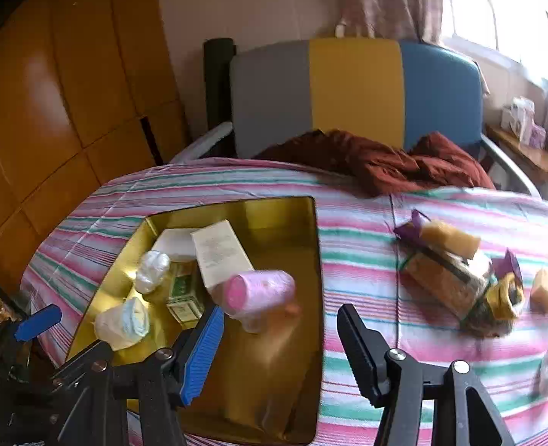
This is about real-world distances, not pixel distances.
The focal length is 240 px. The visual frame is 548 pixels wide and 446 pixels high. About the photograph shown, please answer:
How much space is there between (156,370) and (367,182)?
1.272ft

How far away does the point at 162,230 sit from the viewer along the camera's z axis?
1.203 ft

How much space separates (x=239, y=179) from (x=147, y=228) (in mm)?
221

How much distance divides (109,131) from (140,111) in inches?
9.50

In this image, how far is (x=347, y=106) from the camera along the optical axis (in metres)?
0.824

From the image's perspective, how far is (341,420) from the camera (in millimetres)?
138

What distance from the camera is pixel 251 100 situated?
0.954 m

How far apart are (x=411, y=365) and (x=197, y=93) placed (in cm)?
158.3

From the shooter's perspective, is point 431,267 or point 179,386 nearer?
point 179,386

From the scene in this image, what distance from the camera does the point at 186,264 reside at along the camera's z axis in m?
0.276

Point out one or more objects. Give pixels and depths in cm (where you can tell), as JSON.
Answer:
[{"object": "yellow roll", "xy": [505, 301]}, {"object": "tan sponge-like block", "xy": [449, 238], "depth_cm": 20.6}, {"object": "dark red cloth", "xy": [381, 161], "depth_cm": 37.7}]

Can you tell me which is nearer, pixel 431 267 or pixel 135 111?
pixel 431 267

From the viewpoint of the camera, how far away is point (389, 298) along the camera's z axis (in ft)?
0.743

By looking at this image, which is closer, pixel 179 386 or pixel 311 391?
pixel 179 386

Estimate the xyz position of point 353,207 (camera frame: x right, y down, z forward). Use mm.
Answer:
(127, -27, 362)

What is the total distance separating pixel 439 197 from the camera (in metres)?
0.356

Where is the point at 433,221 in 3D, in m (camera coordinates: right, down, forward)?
(0.200, -0.006, 0.246)

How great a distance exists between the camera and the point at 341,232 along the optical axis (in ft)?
1.049
